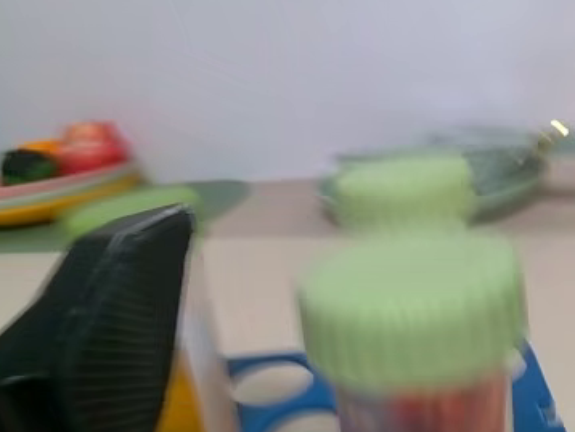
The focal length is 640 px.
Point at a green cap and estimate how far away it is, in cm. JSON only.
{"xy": [402, 310], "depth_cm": 10.0}
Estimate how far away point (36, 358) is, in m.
0.063
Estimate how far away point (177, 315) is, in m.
0.093
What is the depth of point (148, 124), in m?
0.732
